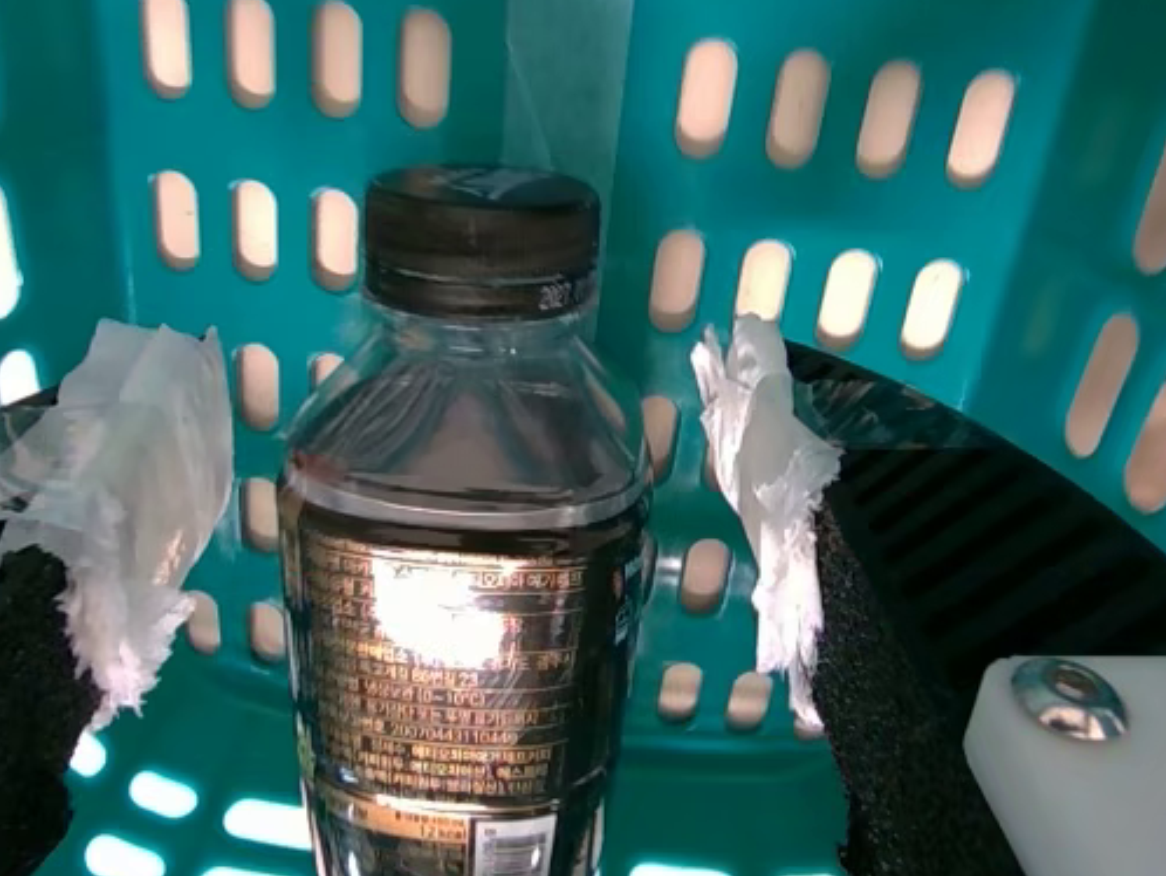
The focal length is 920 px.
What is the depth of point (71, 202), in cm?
18.9
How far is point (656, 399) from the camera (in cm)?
20.9
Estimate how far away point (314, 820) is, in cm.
17.9
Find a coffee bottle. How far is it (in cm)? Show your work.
Location: (464, 687)
Edge pixels: (282, 553), (649, 553)
Span in the image = 649 - 282 = 367 px
True span ~ 6.3 cm
Distance = focal length * true span / span in the image = 920 * 6.3 / 367 = 15.8 cm
